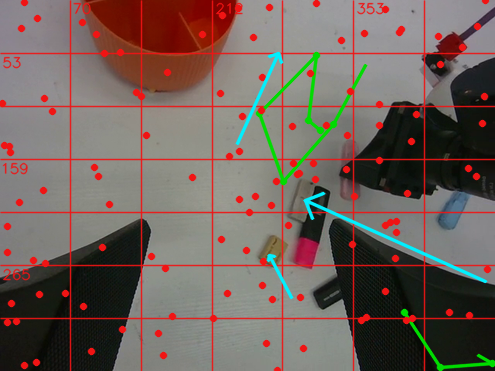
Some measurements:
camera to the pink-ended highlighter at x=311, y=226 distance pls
37.8 cm.

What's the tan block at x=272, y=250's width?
2.5 cm.

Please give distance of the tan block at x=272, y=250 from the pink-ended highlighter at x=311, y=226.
6.0 cm.

